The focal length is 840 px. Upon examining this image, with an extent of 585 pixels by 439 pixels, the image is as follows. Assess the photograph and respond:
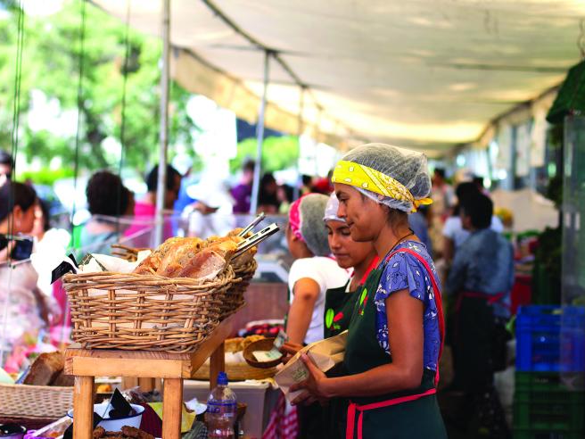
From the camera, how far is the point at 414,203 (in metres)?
2.75

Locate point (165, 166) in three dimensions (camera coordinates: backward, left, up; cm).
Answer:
(-682, 103, 43)

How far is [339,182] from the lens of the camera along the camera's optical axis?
107 inches

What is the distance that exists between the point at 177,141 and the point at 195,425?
31.5 metres

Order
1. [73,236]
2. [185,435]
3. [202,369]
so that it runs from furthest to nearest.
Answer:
[73,236] > [202,369] > [185,435]

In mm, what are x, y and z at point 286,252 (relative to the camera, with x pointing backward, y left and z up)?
(-6656, 46, -258)

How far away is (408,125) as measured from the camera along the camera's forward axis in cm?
1709

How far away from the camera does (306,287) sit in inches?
155

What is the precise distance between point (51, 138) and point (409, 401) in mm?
28811

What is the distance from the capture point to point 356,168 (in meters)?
2.70

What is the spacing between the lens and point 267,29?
7473 millimetres

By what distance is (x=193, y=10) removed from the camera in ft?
22.3

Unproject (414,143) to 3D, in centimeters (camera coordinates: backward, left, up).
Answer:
(-2370, -344, 215)

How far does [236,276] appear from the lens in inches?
119

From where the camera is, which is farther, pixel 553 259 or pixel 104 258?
pixel 553 259

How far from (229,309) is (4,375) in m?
0.98

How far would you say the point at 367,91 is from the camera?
11.9 metres

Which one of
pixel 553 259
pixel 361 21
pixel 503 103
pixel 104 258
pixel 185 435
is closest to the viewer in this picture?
pixel 104 258

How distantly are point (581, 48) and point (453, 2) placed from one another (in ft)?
5.93

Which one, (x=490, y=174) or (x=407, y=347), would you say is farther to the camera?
(x=490, y=174)

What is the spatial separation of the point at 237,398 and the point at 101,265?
1529 mm

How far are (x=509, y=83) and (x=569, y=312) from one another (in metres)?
5.36
